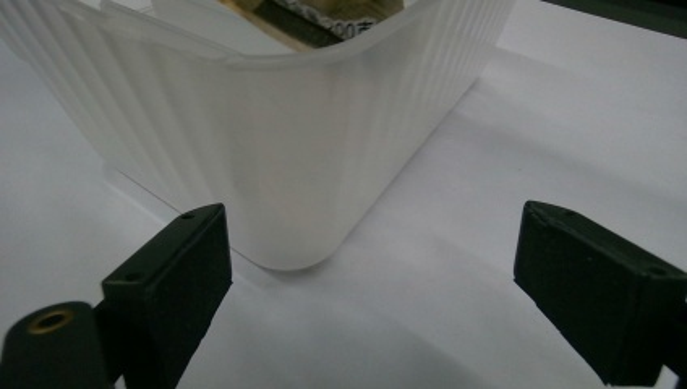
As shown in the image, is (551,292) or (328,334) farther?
(328,334)

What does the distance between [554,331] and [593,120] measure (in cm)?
16.0

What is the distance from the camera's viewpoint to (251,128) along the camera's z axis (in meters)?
0.08

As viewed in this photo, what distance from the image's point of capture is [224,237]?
85mm

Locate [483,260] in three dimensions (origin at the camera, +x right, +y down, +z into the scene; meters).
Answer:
(0.059, 0.028, 0.146)

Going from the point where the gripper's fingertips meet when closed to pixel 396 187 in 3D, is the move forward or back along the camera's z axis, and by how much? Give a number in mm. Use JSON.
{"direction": "forward", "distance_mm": 57}

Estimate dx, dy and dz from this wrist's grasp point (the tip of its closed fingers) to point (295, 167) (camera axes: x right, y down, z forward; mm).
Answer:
(-21, -13, -25)

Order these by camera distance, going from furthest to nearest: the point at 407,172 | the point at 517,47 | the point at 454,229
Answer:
the point at 517,47 > the point at 407,172 > the point at 454,229

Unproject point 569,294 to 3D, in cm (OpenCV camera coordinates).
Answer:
(4.8, 2.1, 7.4)

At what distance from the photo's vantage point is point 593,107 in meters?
0.23

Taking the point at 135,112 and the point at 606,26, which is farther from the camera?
the point at 606,26

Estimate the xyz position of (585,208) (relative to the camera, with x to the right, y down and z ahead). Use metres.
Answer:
(0.119, 0.007, 0.172)

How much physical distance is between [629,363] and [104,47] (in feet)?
0.41

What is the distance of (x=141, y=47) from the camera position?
0.230 ft

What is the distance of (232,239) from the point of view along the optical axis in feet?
0.41

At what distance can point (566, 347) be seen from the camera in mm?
125

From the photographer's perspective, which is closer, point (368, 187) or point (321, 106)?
point (321, 106)

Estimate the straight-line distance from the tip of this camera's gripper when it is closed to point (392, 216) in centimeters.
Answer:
4.7

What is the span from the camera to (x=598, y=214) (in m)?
0.17

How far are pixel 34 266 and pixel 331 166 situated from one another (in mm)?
121

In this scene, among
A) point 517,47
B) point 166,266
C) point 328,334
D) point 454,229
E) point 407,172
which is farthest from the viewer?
point 517,47

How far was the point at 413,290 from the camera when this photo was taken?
13.4cm

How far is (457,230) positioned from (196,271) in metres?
0.12

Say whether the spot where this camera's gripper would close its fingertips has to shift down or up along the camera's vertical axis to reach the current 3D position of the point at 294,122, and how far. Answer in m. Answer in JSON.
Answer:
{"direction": "up", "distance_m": 0.022}

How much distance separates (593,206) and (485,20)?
106mm

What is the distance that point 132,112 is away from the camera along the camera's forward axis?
9.9cm

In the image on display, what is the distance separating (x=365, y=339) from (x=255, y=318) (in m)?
0.04
